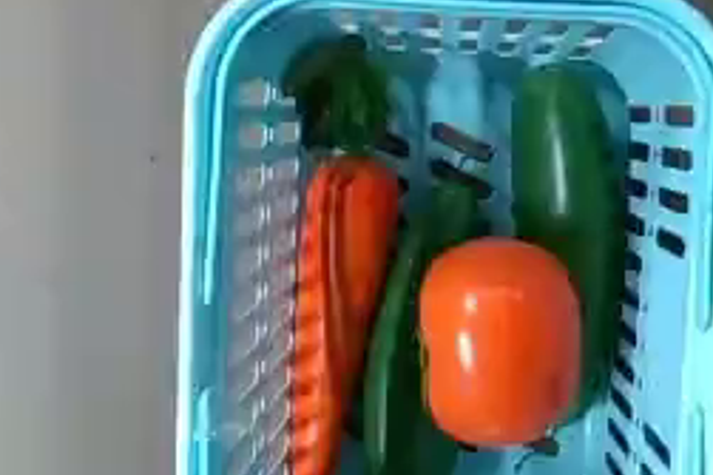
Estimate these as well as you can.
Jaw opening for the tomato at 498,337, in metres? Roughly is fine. 0.07 m
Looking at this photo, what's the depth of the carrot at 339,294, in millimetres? 508 mm
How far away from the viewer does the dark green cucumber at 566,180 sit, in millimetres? 504 mm
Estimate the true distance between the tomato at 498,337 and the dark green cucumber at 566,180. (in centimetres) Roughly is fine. 9 cm
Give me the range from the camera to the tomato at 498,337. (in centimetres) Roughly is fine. 45 cm
